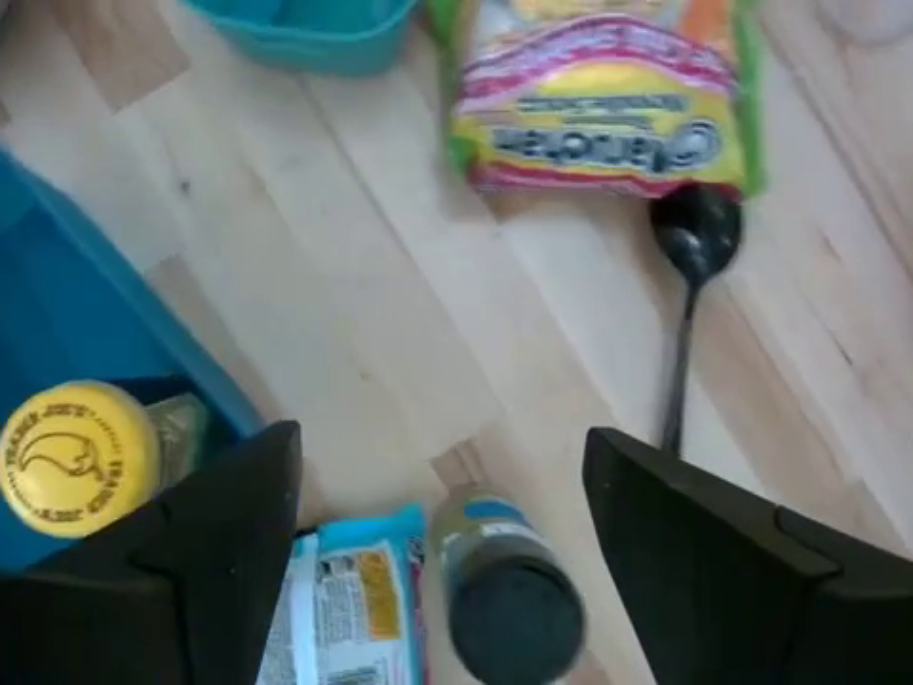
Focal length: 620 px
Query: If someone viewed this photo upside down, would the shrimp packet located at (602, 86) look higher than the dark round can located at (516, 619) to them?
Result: no
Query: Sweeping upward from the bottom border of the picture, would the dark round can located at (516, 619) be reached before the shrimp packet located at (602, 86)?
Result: yes
